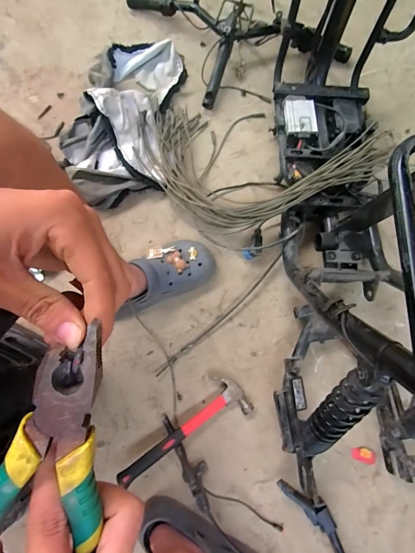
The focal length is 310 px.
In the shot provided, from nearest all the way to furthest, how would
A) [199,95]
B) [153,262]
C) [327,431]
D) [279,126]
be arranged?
1. [327,431]
2. [153,262]
3. [279,126]
4. [199,95]

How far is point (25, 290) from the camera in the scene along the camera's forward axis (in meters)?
0.157

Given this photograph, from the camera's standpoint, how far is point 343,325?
0.374 meters

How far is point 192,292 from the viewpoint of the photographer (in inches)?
26.82

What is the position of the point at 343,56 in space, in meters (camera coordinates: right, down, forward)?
(0.356, -0.574, 0.801)

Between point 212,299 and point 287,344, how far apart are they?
0.618ft

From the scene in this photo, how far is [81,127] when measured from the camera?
0.765m

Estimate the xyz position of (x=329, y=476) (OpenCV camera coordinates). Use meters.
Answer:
(0.240, 0.393, 0.602)

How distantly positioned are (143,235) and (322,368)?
49.1 centimetres

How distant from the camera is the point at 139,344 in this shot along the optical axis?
25.77 inches

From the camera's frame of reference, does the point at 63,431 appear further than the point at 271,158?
No

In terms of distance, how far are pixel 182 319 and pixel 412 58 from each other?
0.942 m

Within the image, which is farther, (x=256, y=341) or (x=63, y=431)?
(x=256, y=341)

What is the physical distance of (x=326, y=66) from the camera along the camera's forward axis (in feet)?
2.343

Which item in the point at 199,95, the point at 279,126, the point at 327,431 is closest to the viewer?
the point at 327,431

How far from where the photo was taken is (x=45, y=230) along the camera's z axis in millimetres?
156

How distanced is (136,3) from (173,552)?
4.088ft

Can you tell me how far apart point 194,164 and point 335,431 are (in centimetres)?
62.6

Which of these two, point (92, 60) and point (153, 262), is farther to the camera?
point (92, 60)

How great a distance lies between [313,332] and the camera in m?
0.619

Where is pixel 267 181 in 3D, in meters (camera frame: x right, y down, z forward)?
(0.147, -0.232, 0.748)

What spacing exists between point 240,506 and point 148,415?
0.793ft

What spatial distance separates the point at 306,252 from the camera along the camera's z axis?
27.78 inches
